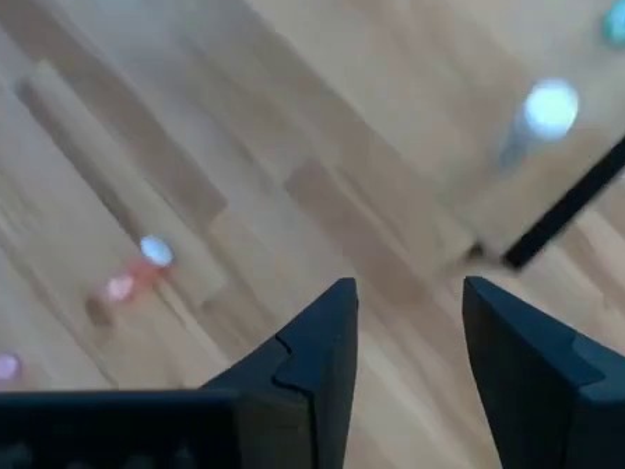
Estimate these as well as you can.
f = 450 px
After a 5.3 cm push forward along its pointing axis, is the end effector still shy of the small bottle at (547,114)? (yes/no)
Yes
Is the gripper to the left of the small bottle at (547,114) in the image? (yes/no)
Yes
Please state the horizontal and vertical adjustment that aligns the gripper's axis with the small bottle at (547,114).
5.0 cm to the right / 3.4 cm up
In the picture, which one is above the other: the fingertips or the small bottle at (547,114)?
The small bottle at (547,114)
